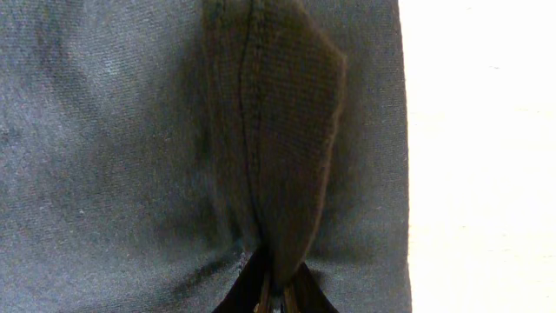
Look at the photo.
Now determine: pixel (x=498, y=137) or pixel (x=207, y=39), which is farther from the camera?
=> pixel (x=498, y=137)
Distance of pixel (x=146, y=103) from the lens (cm)? Digits only.
=> 9.1
Is pixel (x=51, y=268) out past 8 centimeters from the camera? Answer yes or no.
=> Yes.
Say how far pixel (x=498, y=137) is from pixel (x=51, y=268). Give it in cm. Digits only.
=> 18.7
What distance separates pixel (x=502, y=89) from the camera (cm)? Digits only.
=> 10.7
